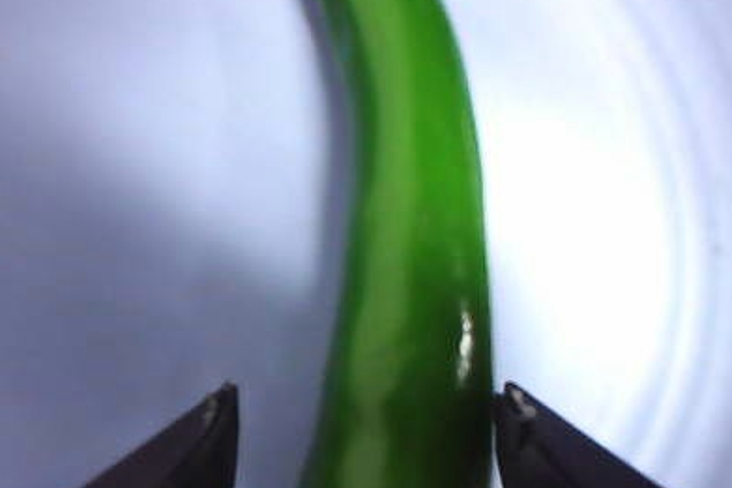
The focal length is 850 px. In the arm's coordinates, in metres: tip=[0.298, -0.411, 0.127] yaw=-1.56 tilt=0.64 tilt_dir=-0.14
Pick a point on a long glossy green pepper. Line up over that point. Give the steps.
Long glossy green pepper: at (405, 315)
Going straight down, the gripper lands at: (355, 424)
Offset right in the picture ~ 0.009 m
Offset up in the picture ~ 0.021 m
Picture right, in the arm's axes = (cos(yaw), sin(yaw)) = (cos(-1.56), sin(-1.56)) = (0.011, -1.000)
Picture up, in the arm's axes = (-sin(yaw), cos(yaw)) = (1.000, 0.011)
Move = offset right * picture right + offset up * picture up = 0.009 * (0.011, -1.000) + 0.021 * (1.000, 0.011) = (0.021, -0.009) m
New position = tip + move = (0.298, -0.411) + (0.021, -0.009) = (0.319, -0.420) m
Distance to move = sqrt(0.021**2 + (-0.009)**2) = 0.023 m
Already lined up (within 0.02 m)? 0.023 >= 0.02, so no
